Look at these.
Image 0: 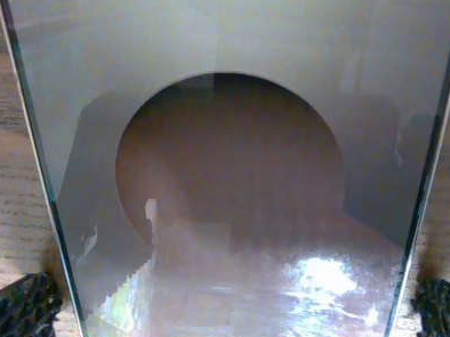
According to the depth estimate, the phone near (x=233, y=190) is 8.2 centimetres from the camera.
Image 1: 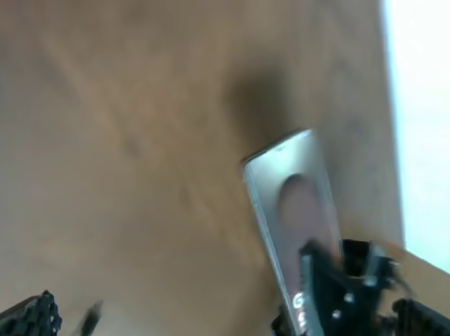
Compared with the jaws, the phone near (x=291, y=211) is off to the right.
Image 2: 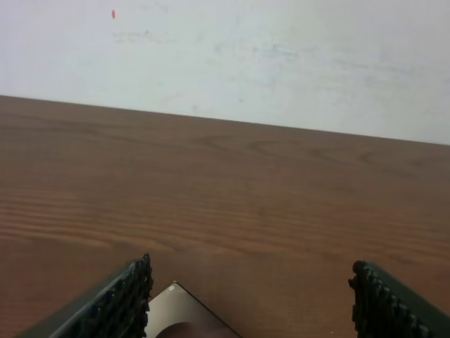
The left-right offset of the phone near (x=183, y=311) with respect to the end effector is 6.2 centimetres to the left.
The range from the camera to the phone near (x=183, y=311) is 24.6 centimetres.
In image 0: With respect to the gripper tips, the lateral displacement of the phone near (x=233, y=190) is 0.2 centimetres to the left.
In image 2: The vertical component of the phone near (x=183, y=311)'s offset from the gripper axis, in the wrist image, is 14.0 centimetres down.
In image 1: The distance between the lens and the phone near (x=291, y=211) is 27.6 centimetres.
